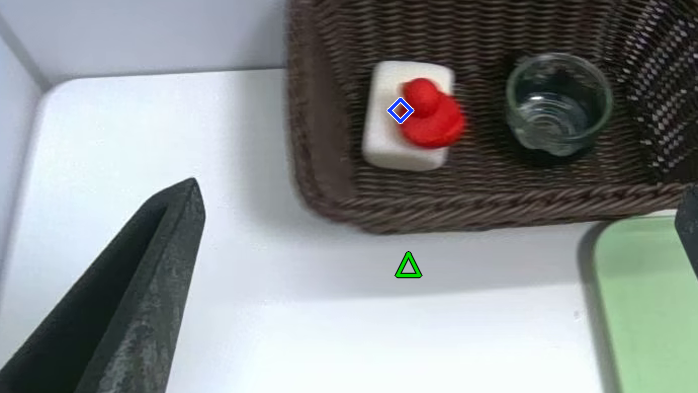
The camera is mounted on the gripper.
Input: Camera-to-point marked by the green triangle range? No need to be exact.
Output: 0.48 meters.
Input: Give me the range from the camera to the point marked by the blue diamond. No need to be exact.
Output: 0.47 meters.
